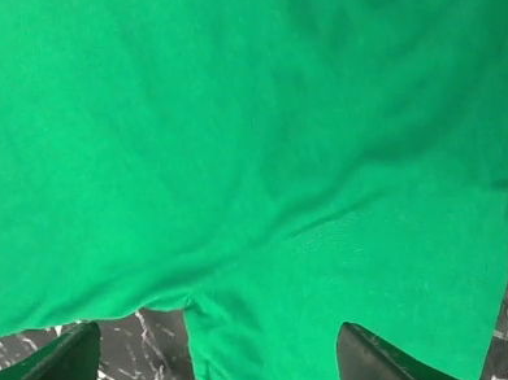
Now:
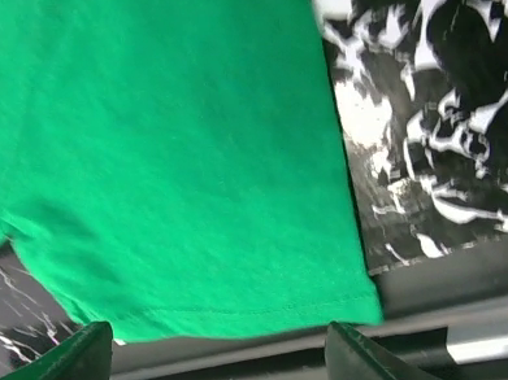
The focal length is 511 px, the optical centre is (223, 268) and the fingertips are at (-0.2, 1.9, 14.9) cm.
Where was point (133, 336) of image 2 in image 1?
out of view
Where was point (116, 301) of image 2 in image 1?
[252, 379]
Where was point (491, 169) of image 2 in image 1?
out of view
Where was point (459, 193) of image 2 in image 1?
out of view
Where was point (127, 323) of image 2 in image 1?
out of view
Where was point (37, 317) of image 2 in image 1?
[151, 366]
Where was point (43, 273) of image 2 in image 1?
[205, 344]
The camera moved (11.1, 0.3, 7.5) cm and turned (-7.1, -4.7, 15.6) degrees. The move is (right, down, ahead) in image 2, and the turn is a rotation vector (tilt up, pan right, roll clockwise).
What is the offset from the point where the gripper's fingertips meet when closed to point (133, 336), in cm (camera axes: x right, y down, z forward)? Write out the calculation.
In image 1: out of view, so can't triangulate
Estimated depth: about 26.5 cm
Right of the camera = (x - centre x) * depth / focal length = (133 - 223) * 26.5 / 511 = -4.7 cm
Down from the camera = (y - centre y) * depth / focal length = (336 - 268) * 26.5 / 511 = 3.5 cm
From the fingertips = (right, down, depth) - fingertips = (-4.7, 3.5, 26.5) - (-0.2, 1.9, 14.9) = (-4.5, 1.6, 11.6) cm
Is that point where the fingertips would close? no
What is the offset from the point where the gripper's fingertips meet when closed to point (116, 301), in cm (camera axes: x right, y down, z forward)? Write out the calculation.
In image 1: (252, 379)
Lens distortion: small
Without the rotation = (252, 379) rotated by (7.1, 4.7, -15.6) degrees = (313, 298)
Disparity in x = 313 - 116 = 197 px
Pixels from centre = 313 - 223 = 90 px
Depth = (focal length * move right - pixels from centre * move ahead) / disparity = (511 * 11.1 - 90 * 7.5) / 197 = (5672.1 - 675) / 197 = 4997.1 / 197 = 25.4 cm
Right of the camera = (x - centre x) * depth / focal length = (116 - 223) * 25.4 / 511 = -5.3 cm
Down from the camera = (y - centre y) * depth / focal length = (301 - 268) * 25.4 / 511 = 1.6 cm
From the fingertips = (right, down, depth) - fingertips = (-5.3, 1.6, 25.4) - (-0.2, 1.9, 14.9) = (-5.1, -0.3, 10.5) cm
Is that point where the fingertips would close? no
